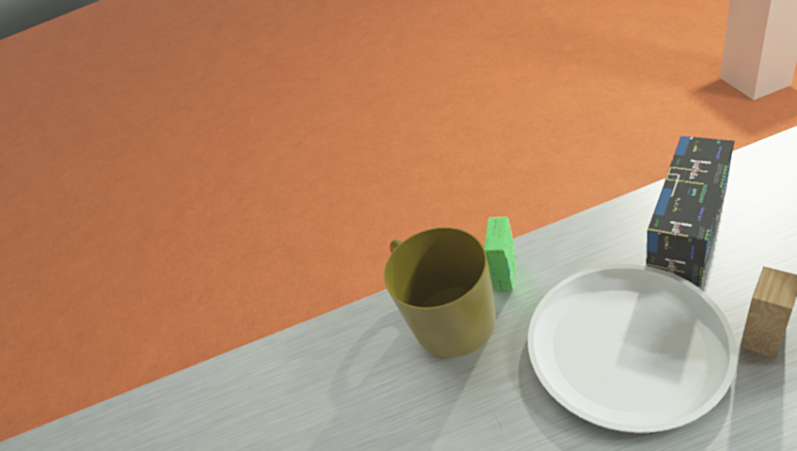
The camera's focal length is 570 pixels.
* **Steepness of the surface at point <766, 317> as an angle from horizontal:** 90°
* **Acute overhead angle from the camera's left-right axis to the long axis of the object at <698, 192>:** 60°
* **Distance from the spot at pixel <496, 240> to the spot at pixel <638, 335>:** 13.8 centimeters
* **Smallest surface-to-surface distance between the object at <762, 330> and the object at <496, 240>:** 18.4 centimeters
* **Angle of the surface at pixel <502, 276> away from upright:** 0°
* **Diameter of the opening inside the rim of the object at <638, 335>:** 14.3 centimeters
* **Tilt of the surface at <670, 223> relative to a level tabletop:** 0°
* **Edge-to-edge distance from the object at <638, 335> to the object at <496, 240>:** 3.5 centimeters
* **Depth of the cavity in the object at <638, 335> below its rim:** 1.1 centimeters
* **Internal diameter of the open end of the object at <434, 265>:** 8.5 centimeters
